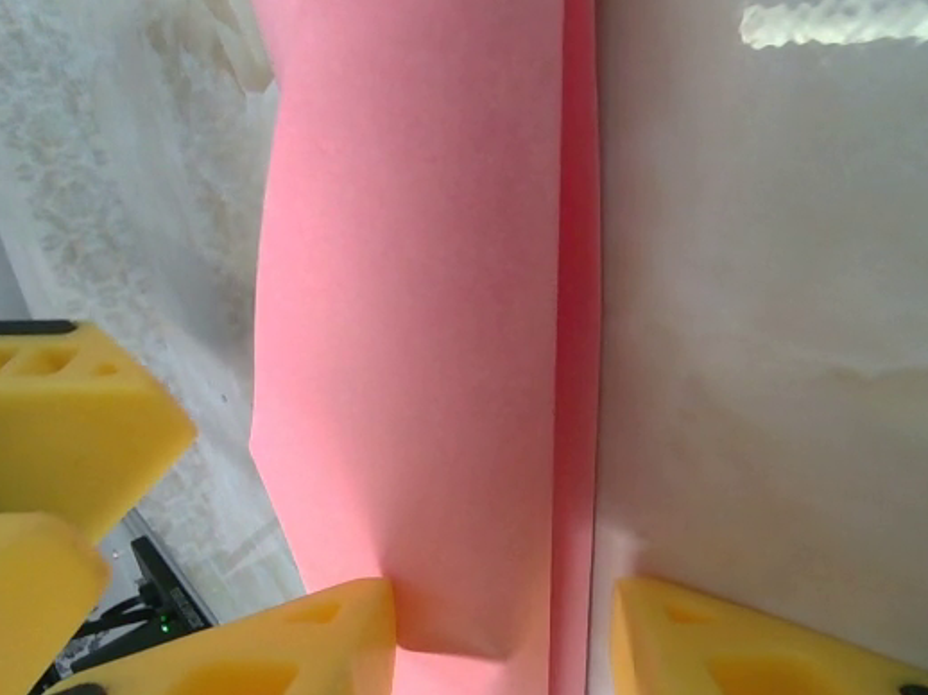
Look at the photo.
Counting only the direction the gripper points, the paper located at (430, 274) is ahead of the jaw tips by 1.0 cm.
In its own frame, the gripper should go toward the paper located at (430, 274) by 0.9 cm to the left and 4.3 cm up.
